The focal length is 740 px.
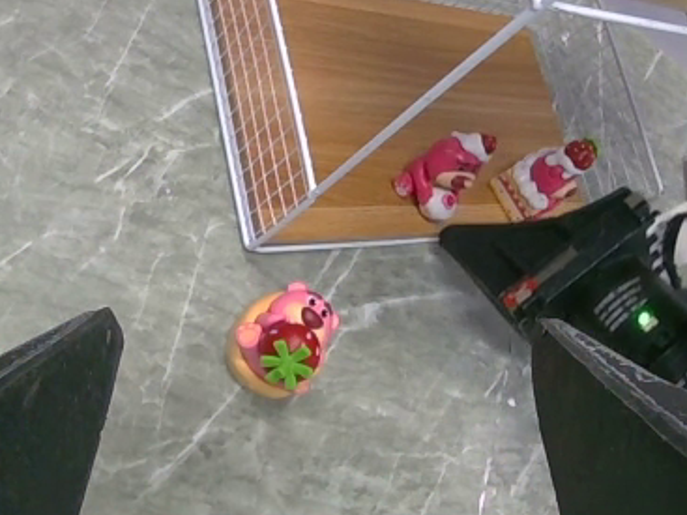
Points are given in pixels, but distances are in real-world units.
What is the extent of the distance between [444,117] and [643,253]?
0.612ft

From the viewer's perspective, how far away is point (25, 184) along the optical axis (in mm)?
374

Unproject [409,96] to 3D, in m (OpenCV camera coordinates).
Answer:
(0.047, -0.115, 0.520)

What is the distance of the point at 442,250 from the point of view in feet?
1.662

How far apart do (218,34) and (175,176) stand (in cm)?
10.3

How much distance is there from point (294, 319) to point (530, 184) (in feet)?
0.701

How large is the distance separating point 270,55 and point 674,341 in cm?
29.1

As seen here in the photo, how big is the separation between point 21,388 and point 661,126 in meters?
0.710

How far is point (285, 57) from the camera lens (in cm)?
38.0

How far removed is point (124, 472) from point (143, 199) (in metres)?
0.145

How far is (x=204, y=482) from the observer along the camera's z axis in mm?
374

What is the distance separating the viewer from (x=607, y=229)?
400 mm

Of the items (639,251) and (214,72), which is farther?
(214,72)

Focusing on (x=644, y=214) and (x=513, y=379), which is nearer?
(x=644, y=214)

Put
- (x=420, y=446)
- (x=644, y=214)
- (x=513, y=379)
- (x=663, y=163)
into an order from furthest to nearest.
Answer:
(x=663, y=163)
(x=513, y=379)
(x=420, y=446)
(x=644, y=214)

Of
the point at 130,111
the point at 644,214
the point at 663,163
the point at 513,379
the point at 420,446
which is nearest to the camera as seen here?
the point at 644,214

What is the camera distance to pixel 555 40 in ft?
2.161

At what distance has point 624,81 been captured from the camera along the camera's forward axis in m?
0.689

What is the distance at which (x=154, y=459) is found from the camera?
36.5 cm

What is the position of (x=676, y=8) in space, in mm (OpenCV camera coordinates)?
(128, -95, 276)

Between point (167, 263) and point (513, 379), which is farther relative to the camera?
point (513, 379)

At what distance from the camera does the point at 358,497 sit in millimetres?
414

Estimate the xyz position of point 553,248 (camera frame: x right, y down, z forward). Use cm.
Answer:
(12.2, -0.6, 42.6)
